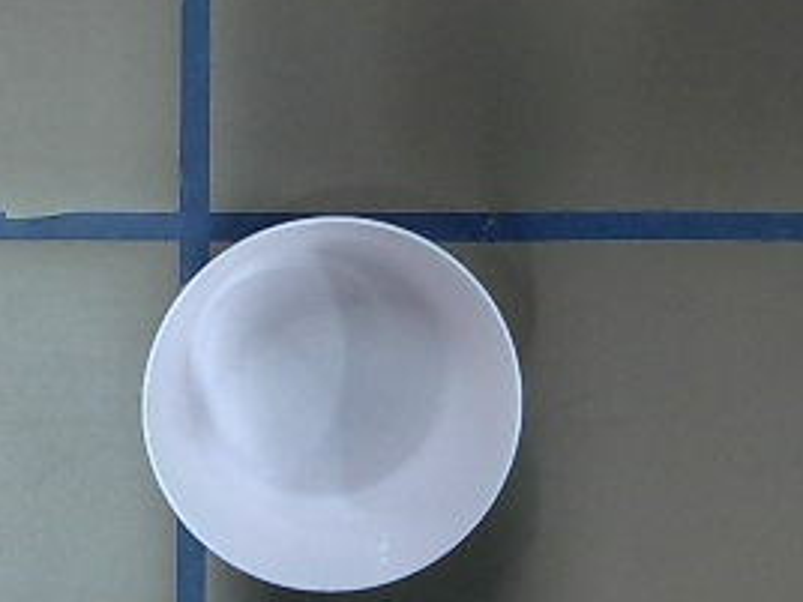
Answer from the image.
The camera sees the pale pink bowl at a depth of 47.5 cm.
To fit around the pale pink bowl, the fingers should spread 11.9 cm.
